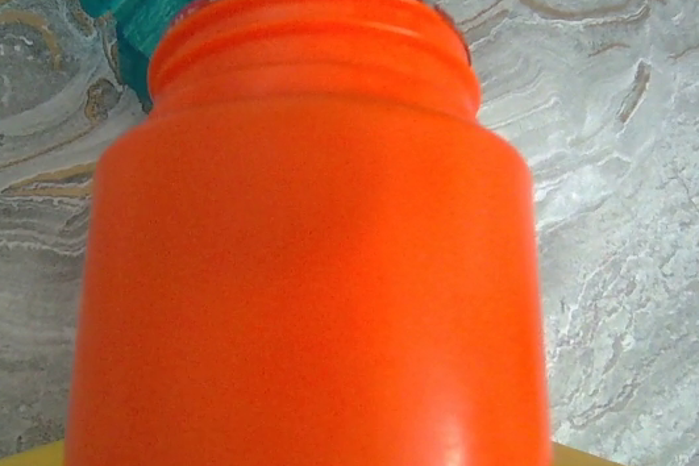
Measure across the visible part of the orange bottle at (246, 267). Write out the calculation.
Physical size ≈ 5.5 cm
Edge pixels: (87, 267), (537, 267)
Size in pixels = 537 - 87 = 450 px
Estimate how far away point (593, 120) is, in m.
0.16
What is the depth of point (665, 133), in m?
0.17
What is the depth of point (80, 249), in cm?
10.9
